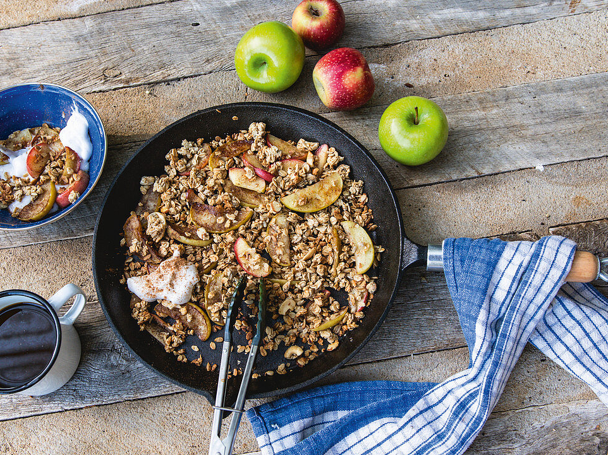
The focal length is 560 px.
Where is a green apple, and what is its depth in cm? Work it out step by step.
Position in the image: (413, 130)
Endpoints: (381, 146), (445, 115)
Apparent span = √((445 - 381)² + (146 - 115)²) = 71 px
Physical span ≈ 7.1 cm
Depth = focal length × physical span / apparent span = 560 × 7.1 / 71 = 56.0 cm
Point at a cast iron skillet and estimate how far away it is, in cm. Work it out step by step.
Position in the image: (221, 127)
Endpoints: (96, 280), (399, 207)
Apparent span = √((399 - 96)² + (280 - 207)²) = 312 px
Physical span ≈ 30.9 cm
Depth = focal length × physical span / apparent span = 560 × 30.9 / 312 = 55.5 cm
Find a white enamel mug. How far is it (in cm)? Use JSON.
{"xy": [59, 350], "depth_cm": 51.3}
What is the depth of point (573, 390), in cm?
56.4
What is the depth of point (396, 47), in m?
0.623
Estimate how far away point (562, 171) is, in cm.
59.3
